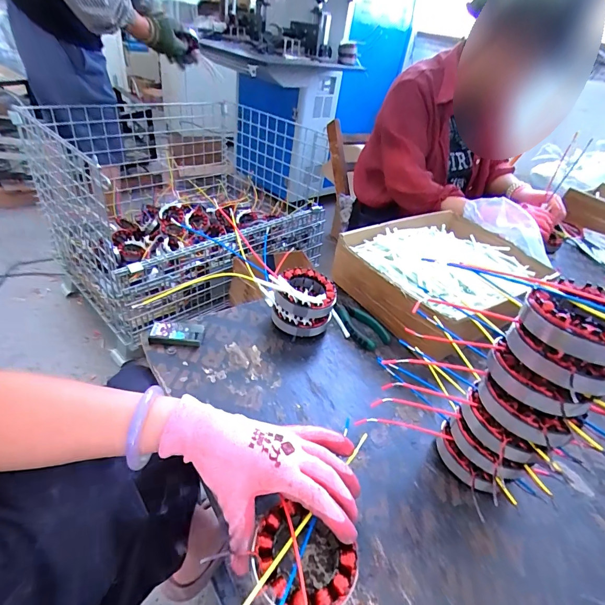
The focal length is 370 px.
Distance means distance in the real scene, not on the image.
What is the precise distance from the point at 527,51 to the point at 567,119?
95.5 cm

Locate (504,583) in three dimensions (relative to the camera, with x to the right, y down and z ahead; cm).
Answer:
(18.1, 25.2, 33.4)

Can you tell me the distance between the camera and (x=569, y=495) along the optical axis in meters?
0.411

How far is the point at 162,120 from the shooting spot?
5.036 ft

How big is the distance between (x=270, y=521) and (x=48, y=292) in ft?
4.700

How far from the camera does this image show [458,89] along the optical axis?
33.29 inches

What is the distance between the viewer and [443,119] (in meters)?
0.910

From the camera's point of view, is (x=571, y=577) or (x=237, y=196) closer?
(x=571, y=577)

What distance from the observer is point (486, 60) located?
800mm

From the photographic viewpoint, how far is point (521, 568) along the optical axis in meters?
0.347

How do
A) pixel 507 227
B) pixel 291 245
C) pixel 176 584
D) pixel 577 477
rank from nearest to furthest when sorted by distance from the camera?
pixel 577 477
pixel 176 584
pixel 507 227
pixel 291 245

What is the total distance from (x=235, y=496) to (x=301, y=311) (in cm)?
24.9

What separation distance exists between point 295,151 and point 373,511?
1388 millimetres

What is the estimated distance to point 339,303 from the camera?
1.916ft

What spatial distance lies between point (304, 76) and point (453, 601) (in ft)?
6.010

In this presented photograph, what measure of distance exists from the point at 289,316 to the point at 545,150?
1.437 m

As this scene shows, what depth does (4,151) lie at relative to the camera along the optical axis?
1.783 meters

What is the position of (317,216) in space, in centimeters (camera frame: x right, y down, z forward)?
(5.7, -32.1, 138.4)

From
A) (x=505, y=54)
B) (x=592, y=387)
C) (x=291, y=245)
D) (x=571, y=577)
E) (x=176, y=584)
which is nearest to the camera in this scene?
(x=592, y=387)

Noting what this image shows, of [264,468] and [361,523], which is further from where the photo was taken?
[361,523]

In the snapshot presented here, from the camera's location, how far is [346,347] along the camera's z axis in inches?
21.22

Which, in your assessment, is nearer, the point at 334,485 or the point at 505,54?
the point at 334,485

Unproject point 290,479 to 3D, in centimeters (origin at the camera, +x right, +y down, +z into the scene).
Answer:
(-1.0, 14.3, 30.1)
